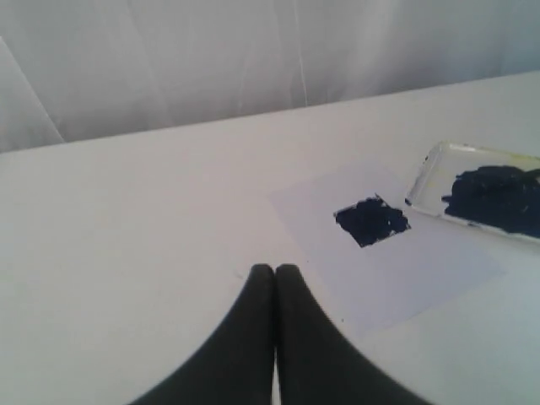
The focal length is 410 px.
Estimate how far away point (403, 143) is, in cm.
76.4
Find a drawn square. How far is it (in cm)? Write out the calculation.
Location: (373, 220)
Edge pixels: (345, 231), (398, 209)
Size in pixels = √((398 - 345)² + (231 - 209)²) = 57 px
Physical size ≈ 8.9 cm
Distance = focal length × physical size / size in pixels = 410 × 8.9 / 57 = 64.0 cm
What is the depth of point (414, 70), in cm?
95.1
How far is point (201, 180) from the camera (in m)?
0.746
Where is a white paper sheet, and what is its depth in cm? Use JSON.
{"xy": [406, 274], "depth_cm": 52.6}
